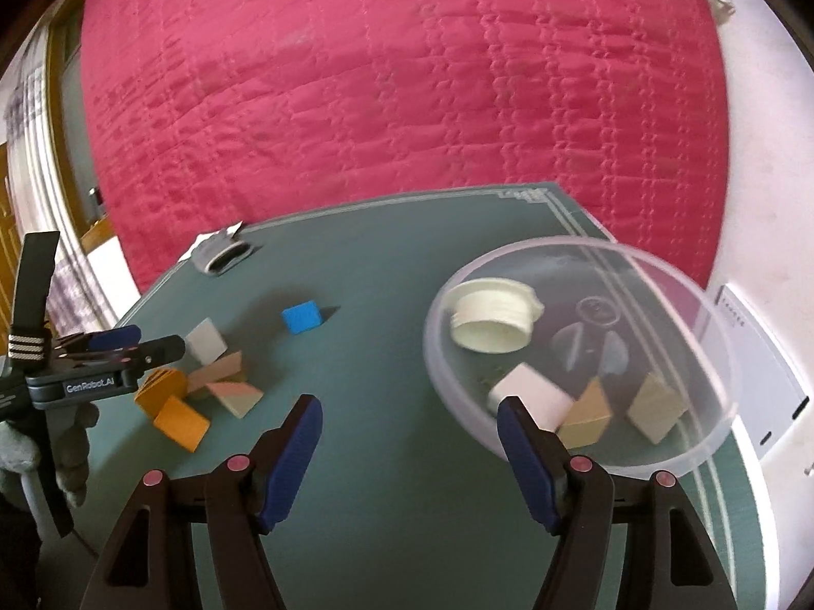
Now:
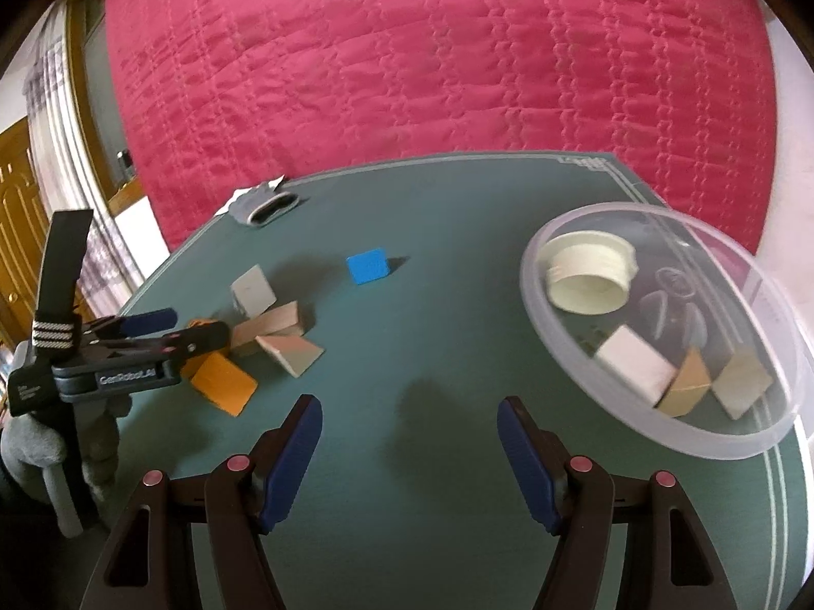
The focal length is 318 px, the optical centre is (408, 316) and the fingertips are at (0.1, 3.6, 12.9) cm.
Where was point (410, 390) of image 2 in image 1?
[339, 427]
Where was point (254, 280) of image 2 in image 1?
[207, 332]
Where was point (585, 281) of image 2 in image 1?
[482, 326]
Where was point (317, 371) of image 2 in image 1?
[257, 412]
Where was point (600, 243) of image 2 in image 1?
[496, 289]
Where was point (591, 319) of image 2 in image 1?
[497, 358]
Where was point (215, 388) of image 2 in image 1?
[174, 427]
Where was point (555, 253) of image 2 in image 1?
[457, 300]
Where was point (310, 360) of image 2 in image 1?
[252, 403]
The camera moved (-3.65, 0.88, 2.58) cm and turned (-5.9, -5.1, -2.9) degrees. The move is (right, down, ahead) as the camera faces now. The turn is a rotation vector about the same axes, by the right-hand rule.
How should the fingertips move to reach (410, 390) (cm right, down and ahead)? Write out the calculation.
In image 1: (339, 427)
Lens distortion: too large to triangulate
Depth: about 17.3 cm
Right of the camera = (x - centre x) * depth / focal length = (410 - 408) * 17.3 / 318 = 0.1 cm
Down from the camera = (y - centre y) * depth / focal length = (390 - 316) * 17.3 / 318 = 4.0 cm
From the fingertips = (right, down, depth) - fingertips = (0.1, 4.0, 17.3) - (0.1, 3.6, 12.9) = (0.0, 0.4, 4.4) cm
Would closing now pinch that exact spot? no
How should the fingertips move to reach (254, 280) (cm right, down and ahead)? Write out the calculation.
In image 1: (207, 332)
Lens distortion: too large to triangulate
Depth: about 24.0 cm
Right of the camera: about -12.7 cm
Down from the camera: about -3.0 cm
From the fingertips = (right, down, depth) - fingertips = (-12.7, -3.0, 24.0) - (0.1, 3.6, 12.9) = (-12.8, -6.6, 11.1) cm
Would closing now pinch that exact spot? no
